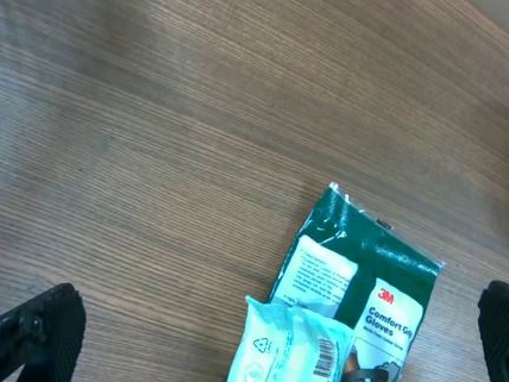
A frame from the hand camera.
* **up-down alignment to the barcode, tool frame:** down by 6.2 inches
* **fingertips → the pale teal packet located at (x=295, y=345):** 6.9 inches
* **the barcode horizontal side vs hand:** right
